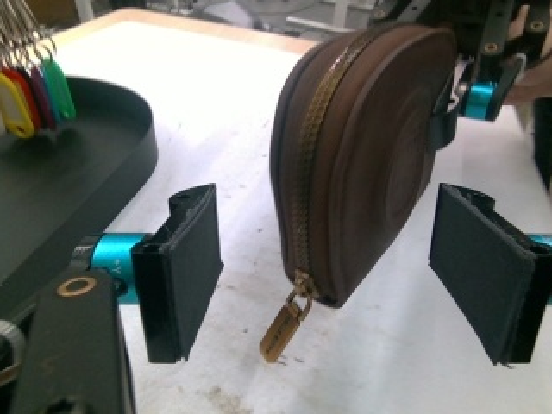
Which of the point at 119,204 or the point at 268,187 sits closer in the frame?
the point at 119,204

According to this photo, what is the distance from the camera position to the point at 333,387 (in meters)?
0.17

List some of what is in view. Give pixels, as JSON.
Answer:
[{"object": "pouch", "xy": [359, 147]}]

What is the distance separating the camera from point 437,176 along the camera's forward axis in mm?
296

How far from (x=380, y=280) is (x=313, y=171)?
128 millimetres

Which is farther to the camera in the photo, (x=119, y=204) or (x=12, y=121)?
(x=12, y=121)

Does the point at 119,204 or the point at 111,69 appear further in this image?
the point at 111,69

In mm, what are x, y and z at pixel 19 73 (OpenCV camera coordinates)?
(-168, -88, 253)

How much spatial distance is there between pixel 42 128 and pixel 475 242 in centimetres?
29.8

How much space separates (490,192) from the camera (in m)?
0.28

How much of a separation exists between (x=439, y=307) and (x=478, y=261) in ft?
0.44

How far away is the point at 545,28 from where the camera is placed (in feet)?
0.54

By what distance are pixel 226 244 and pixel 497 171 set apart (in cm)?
23.8

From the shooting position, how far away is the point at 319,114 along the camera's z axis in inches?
4.19

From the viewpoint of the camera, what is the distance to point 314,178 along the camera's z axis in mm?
109

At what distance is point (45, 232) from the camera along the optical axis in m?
0.23

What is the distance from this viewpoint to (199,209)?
3.75 inches

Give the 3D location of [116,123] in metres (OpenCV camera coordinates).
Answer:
(-0.129, -0.068, 0.310)
